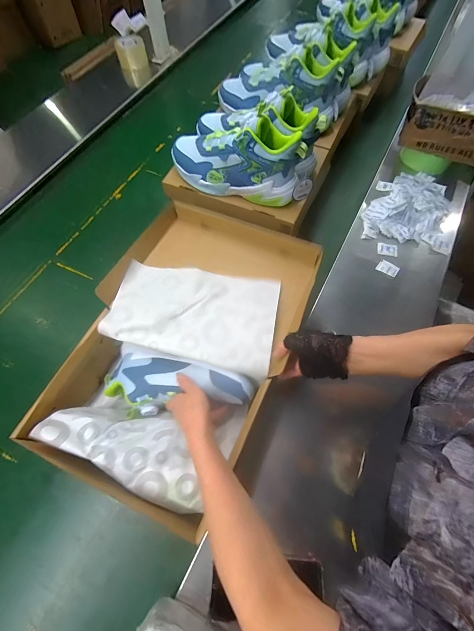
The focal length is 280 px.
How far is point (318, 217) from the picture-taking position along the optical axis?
82.6 cm

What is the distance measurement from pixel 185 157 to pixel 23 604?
0.834m

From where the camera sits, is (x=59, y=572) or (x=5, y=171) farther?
(x=5, y=171)

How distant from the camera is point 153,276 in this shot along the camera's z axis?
53.0 centimetres

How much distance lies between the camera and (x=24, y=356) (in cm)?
60.3

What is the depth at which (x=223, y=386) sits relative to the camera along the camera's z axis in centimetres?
44.5

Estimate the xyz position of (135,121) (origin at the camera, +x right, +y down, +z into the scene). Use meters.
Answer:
(-0.344, -0.659, 1.011)

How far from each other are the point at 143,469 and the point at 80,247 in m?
0.575

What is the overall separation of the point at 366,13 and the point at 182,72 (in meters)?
0.599

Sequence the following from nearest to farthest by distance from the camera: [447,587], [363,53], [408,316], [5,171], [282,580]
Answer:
[447,587], [282,580], [408,316], [363,53], [5,171]

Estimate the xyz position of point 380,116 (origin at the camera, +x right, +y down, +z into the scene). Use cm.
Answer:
(57.9, -79.5, 117.2)

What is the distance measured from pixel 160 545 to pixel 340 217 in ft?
2.893

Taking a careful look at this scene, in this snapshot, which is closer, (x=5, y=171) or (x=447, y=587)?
(x=447, y=587)

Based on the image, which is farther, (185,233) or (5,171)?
(5,171)

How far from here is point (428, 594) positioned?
0.458 feet

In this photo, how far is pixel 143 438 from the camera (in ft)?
1.373

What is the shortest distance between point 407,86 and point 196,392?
4.969 ft

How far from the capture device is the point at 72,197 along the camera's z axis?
846 millimetres

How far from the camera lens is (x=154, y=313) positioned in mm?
492

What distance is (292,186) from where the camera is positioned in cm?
57.6

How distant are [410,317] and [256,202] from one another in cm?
42.6

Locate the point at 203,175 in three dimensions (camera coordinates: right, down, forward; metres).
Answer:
(-0.070, -0.291, 0.608)

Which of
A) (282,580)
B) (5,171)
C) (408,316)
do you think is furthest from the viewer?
(5,171)
